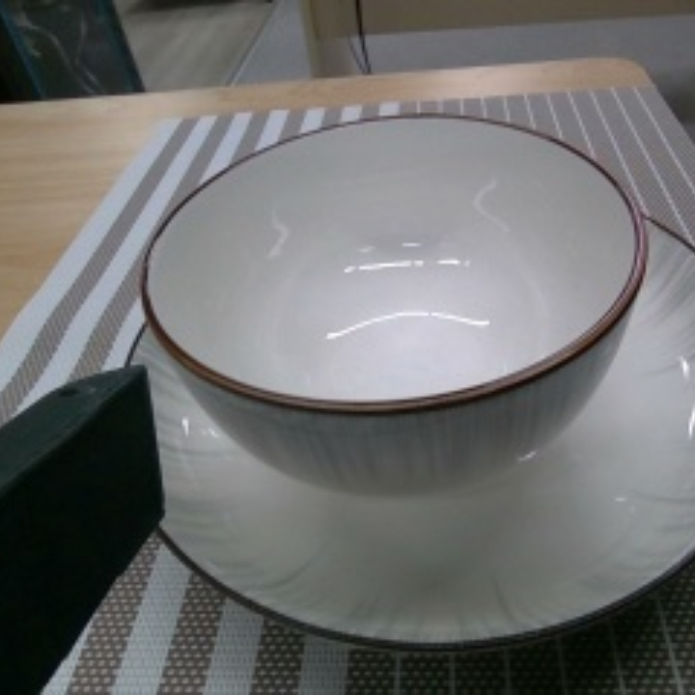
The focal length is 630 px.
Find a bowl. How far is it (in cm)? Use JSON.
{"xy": [340, 241], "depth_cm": 19.9}
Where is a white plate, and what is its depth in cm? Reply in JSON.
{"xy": [485, 566], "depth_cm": 15.8}
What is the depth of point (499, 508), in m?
0.171
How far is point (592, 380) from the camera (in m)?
0.130
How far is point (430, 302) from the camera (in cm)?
20.7
